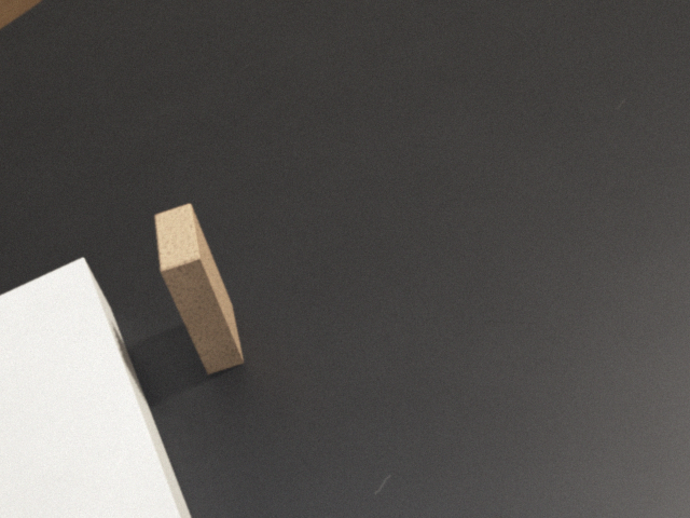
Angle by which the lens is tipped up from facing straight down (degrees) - 50°
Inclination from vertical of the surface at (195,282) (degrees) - 0°
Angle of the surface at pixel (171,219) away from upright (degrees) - 90°
